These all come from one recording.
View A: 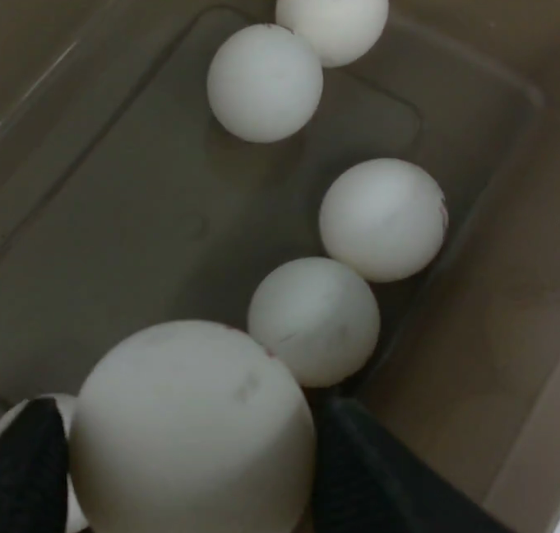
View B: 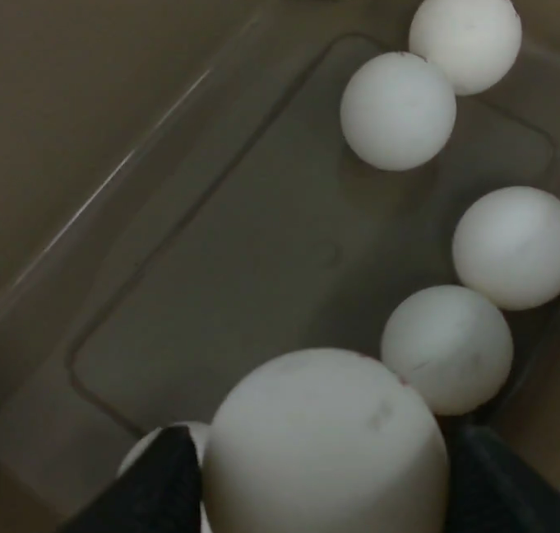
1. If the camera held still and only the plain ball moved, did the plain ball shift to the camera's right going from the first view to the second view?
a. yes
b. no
a. yes
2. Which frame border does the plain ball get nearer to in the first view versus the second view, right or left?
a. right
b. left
b. left
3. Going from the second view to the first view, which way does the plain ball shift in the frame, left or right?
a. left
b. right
a. left
